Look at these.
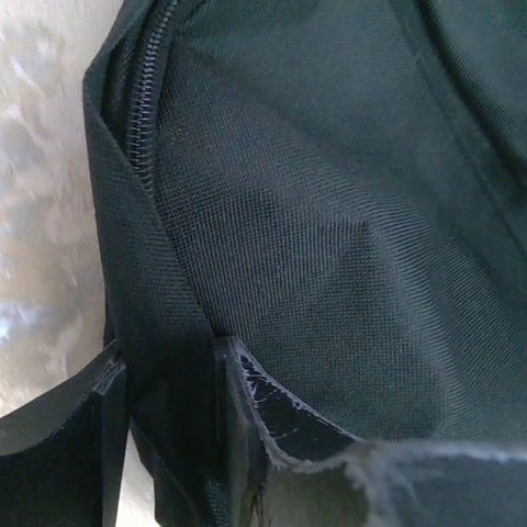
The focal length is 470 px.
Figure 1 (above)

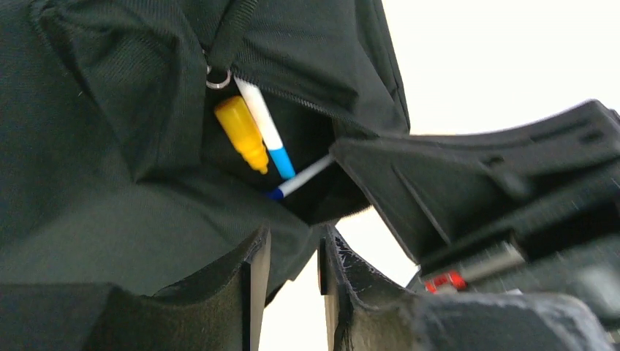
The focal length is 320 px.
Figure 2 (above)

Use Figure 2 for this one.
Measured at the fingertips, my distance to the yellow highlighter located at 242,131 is 3.5 in.
